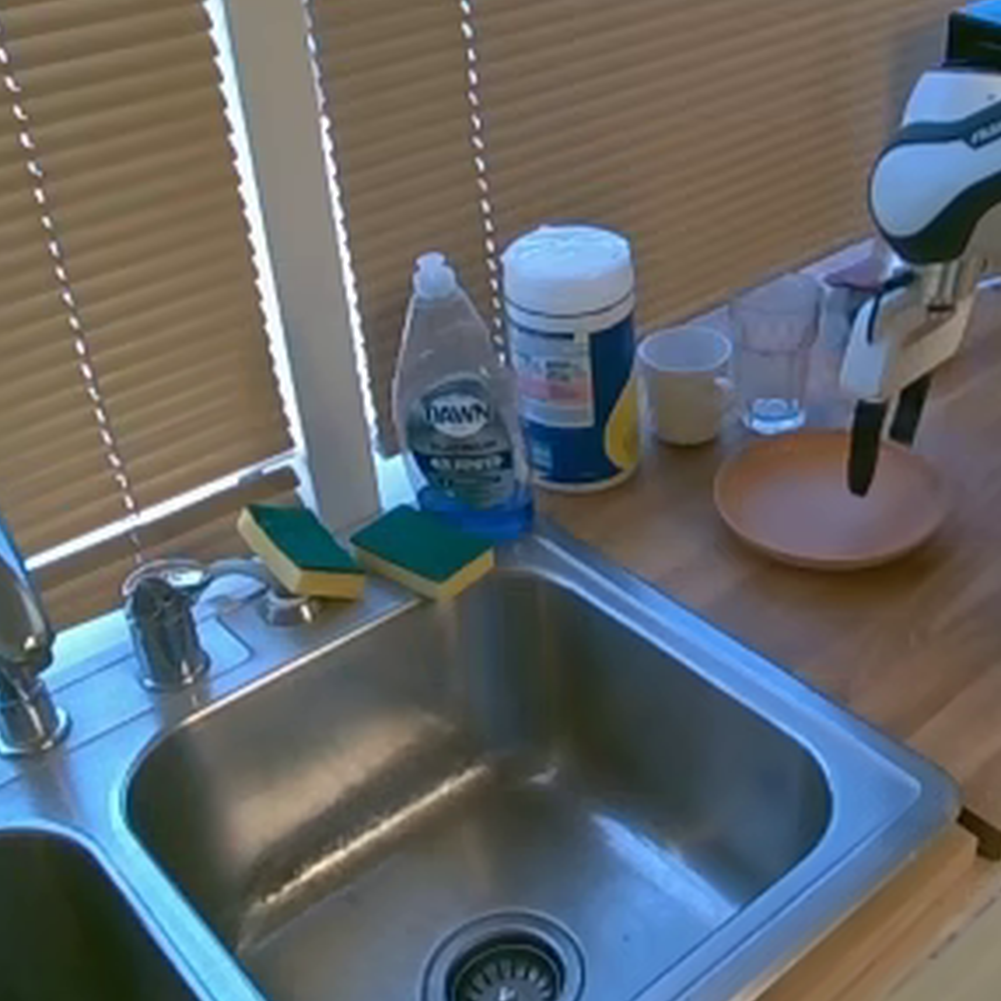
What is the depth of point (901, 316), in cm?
108.2
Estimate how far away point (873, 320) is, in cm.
107.2
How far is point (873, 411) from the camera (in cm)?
113.5
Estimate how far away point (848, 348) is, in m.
1.09
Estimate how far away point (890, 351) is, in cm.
108.3
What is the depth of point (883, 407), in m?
1.14
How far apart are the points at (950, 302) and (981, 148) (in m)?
0.23
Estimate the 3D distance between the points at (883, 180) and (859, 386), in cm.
17.7
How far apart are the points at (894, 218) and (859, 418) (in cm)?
21.5
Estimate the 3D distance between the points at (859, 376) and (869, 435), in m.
0.08
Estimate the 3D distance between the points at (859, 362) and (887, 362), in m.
0.02
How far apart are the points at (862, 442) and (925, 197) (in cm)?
25.9
